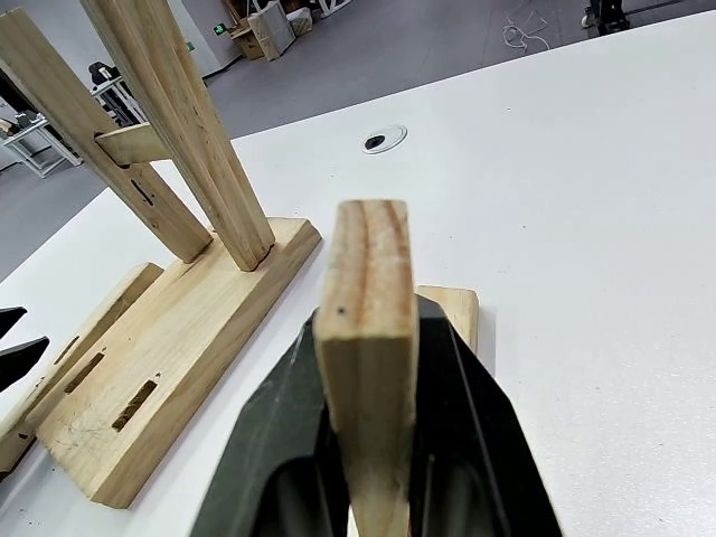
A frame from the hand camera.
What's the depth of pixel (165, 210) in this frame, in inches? 13 in
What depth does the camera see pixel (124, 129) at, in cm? 25 cm
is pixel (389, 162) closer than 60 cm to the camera Yep
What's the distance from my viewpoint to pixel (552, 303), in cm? 20 cm
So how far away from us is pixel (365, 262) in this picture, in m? 0.06 m
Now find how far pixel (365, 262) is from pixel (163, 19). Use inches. 9 in
